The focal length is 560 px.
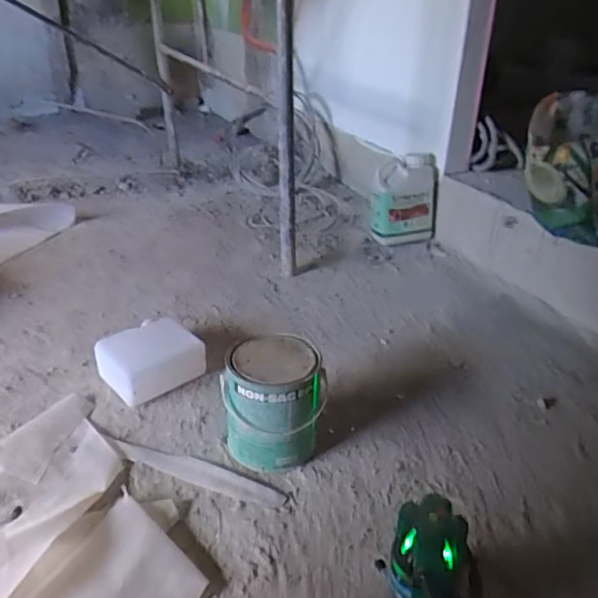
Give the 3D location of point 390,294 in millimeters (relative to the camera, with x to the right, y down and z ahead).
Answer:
(260, -14, 1608)

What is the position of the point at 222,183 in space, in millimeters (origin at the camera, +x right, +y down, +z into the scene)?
(-320, -479, 2345)

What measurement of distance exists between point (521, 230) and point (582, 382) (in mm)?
546

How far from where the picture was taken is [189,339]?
47.62 inches

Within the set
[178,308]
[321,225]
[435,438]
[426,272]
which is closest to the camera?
[435,438]

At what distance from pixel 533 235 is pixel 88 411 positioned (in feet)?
4.16

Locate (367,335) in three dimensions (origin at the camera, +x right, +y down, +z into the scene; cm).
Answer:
(17.4, 9.2, 143.7)

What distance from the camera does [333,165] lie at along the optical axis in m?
2.55

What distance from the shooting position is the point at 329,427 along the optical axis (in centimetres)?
111.6

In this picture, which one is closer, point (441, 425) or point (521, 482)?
point (521, 482)

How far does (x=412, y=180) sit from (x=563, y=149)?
669 mm

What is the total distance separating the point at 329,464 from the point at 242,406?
0.21 metres

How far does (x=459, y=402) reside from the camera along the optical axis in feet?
3.97

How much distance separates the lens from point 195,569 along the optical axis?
31.89 inches

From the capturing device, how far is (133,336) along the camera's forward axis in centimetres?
121.4

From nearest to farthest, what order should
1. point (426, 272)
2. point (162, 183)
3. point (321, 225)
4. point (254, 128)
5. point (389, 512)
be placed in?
point (389, 512)
point (426, 272)
point (321, 225)
point (162, 183)
point (254, 128)

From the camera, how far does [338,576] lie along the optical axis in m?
0.83

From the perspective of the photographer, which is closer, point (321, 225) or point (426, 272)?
point (426, 272)

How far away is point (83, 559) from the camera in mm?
817

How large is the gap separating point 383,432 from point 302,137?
1.80 m

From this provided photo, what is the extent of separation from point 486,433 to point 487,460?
0.08 m

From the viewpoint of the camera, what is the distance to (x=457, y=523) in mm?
707

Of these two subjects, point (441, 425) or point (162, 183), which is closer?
point (441, 425)
